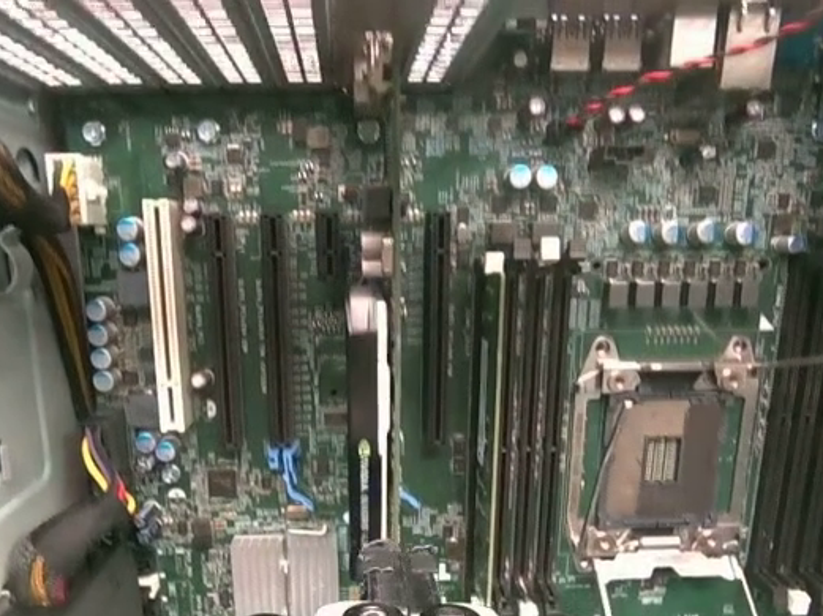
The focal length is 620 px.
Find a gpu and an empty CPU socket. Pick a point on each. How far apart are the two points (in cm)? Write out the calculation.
Gpu: pixel (367, 381), depth ≈ 17.2 cm
Empty CPU socket: pixel (664, 458), depth ≈ 25.8 cm
Difference across the image ≈ 12.9 cm
Depth difference = 25.8 − 17.2 = 8.6 cm
Total distance = √(difference across the image² + depth difference²) = √(12.9² + 8.6²) = 15.5 cm
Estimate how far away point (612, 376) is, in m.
0.244
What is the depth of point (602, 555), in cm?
26.1
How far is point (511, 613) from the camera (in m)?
0.263
